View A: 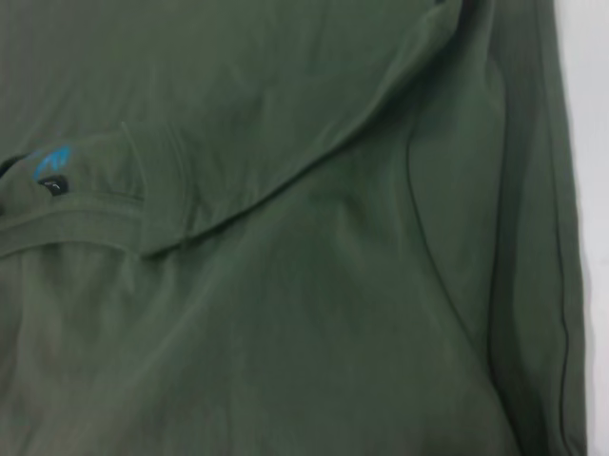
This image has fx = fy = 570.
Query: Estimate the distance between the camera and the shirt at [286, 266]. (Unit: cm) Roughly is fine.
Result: Looks like 26 centimetres.
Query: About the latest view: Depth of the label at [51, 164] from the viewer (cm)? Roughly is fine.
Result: Close to 34 centimetres.
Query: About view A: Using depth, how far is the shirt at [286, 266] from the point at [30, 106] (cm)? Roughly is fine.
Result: Close to 26 centimetres.
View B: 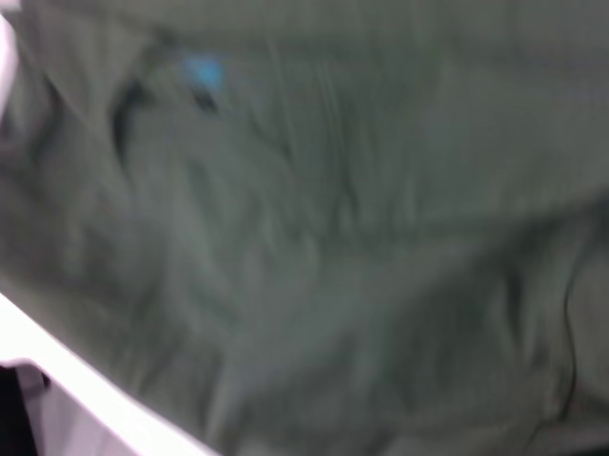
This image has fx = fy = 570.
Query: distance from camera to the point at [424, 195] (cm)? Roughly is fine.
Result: Around 27 centimetres.
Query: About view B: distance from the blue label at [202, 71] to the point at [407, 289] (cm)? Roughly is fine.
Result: Around 19 centimetres.
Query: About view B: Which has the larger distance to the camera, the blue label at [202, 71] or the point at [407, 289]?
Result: The blue label at [202, 71] is further away.
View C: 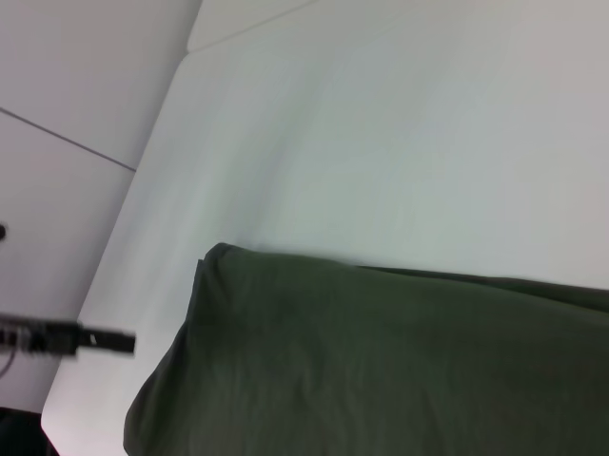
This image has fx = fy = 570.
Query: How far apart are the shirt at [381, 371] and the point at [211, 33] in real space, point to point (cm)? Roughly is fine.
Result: Around 66 centimetres.
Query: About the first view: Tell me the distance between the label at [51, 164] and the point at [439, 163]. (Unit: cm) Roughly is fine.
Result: Looks like 23 centimetres.
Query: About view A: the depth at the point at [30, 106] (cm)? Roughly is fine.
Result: Maybe 41 centimetres.
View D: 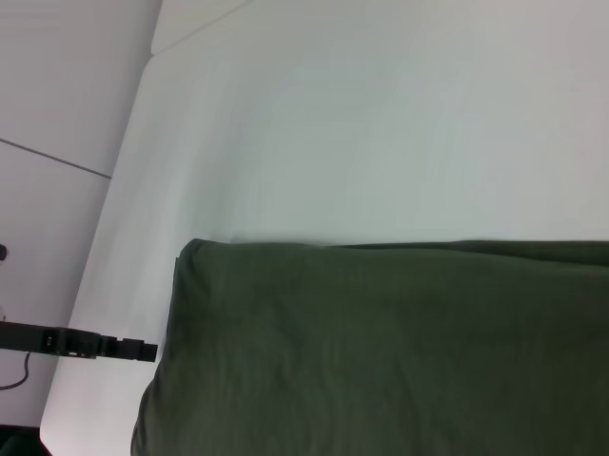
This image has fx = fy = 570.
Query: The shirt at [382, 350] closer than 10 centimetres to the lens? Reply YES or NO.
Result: NO
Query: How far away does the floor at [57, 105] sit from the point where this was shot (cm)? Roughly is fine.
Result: Roughly 89 centimetres from the viewpoint.
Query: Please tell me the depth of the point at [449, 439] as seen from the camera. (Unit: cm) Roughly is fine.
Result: Depth: 30 centimetres.
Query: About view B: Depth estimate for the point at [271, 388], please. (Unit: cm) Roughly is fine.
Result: The depth is 31 centimetres.
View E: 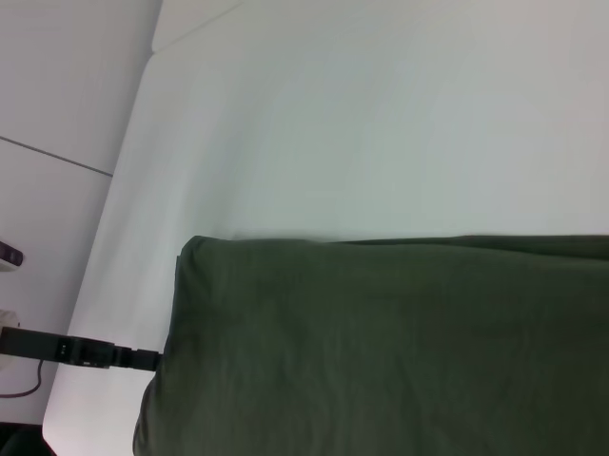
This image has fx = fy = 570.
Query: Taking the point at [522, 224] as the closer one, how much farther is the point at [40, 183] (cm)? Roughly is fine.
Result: 57 centimetres, approximately.
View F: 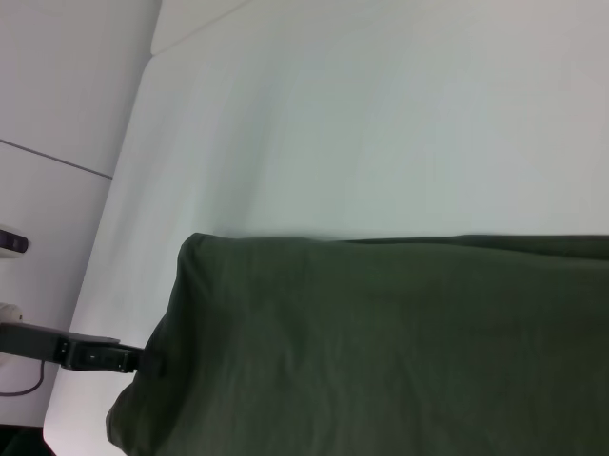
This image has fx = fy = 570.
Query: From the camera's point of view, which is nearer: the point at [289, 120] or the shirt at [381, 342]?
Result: Looks like the shirt at [381, 342].
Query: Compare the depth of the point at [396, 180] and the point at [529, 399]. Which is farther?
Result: My answer is the point at [396, 180].
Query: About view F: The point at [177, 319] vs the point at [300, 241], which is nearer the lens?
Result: The point at [300, 241], it seems.
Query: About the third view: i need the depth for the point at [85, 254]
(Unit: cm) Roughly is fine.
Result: 91 centimetres, roughly.
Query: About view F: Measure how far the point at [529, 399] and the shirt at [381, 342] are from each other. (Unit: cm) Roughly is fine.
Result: About 10 centimetres, straight-line.
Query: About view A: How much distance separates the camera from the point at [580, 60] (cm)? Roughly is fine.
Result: About 24 centimetres.
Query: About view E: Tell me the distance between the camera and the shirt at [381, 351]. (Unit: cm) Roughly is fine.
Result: About 35 centimetres from the camera.
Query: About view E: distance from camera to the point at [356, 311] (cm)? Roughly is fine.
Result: About 38 centimetres.
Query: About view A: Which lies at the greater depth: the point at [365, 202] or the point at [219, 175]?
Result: It's the point at [219, 175].
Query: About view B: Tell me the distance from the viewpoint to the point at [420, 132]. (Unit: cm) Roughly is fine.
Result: 27 centimetres, roughly.
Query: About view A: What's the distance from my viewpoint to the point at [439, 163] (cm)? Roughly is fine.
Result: The depth is 25 centimetres.
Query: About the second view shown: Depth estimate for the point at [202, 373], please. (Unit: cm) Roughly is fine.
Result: It's roughly 34 centimetres from the lens.
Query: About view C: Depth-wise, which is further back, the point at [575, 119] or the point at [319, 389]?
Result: The more distant is the point at [319, 389].
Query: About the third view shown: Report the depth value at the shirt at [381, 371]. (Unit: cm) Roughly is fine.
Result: 37 centimetres from the camera.
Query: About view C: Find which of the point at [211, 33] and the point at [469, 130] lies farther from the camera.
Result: the point at [211, 33]
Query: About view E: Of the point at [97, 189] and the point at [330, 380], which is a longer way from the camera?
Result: It's the point at [97, 189].
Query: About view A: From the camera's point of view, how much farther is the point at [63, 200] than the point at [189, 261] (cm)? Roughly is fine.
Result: The point at [63, 200] is 6 centimetres farther back.
